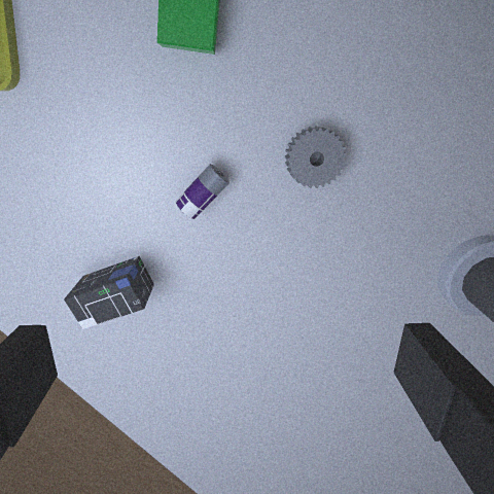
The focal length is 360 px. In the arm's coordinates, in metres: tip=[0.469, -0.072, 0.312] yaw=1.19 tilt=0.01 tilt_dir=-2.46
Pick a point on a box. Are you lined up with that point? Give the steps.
Box: pixel (110, 292)
Where the gripper would land: (229, 174)
Error right in the picture ≈ -0.115 m
Error up in the picture ≈ -0.104 m
Picture right, in the arm's axes = (cos(yaw), sin(yaw)) = (cos(1.19), sin(1.19)) = (0.372, 0.928)
Picture up, in the arm's axes = (-sin(yaw), cos(yaw)) = (-0.928, 0.372)
Move = error right · picture right + error up · picture up = -0.115 · (0.372, 0.928) + (-0.104) · (-0.928, 0.372) = (0.054, -0.145) m
Goal = tip + move = (0.469, -0.072) + (0.054, -0.145) = (0.523, -0.217) m
Length of the move = √(0.054² + (-0.145)²) = 0.155 m
Lined up (within 0.02 m)? 0.155 ≥ 0.02, so no
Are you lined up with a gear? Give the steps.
Gear: pixel (325, 160)
Where the gripper would land: (229, 174)
Error right in the picture ≈ 0.088 m
Error up in the picture ≈ 0.017 m
Picture right, in the arm's axes = (cos(yaw), sin(yaw)) = (cos(1.19), sin(1.19)) = (0.372, 0.928)
Picture up, in the arm's axes = (-sin(yaw), cos(yaw)) = (-0.928, 0.372)
Move = error right · picture right + error up · picture up = 0.088 · (0.372, 0.928) + 0.017 · (-0.928, 0.372) = (0.017, 0.088) m
Goal = tip + move = (0.469, -0.072) + (0.017, 0.088) = (0.486, 0.016) m
Length of the move = √(0.017² + 0.088²) = 0.090 m
Lined up (within 0.02 m)? 0.090 ≥ 0.02, so no
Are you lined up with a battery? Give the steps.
Battery: pixel (202, 191)
Where the gripper would land: (229, 174)
Error right in the picture ≈ -0.027 m
Error up in the picture ≈ -0.012 m
Picture right, in the arm's axes = (cos(yaw), sin(yaw)) = (cos(1.19), sin(1.19)) = (0.372, 0.928)
Picture up, in the arm's axes = (-sin(yaw), cos(yaw)) = (-0.928, 0.372)
Move = error right · picture right + error up · picture up = -0.027 · (0.372, 0.928) + (-0.012) · (-0.928, 0.372) = (0.001, -0.030) m
Goal = tip + move = (0.469, -0.072) + (0.001, -0.030) = (0.470, -0.102) m
Length of the move = √(0.001² + (-0.030)²) = 0.030 m
Lined up (within 0.02 m)? 0.030 ≥ 0.02, so no
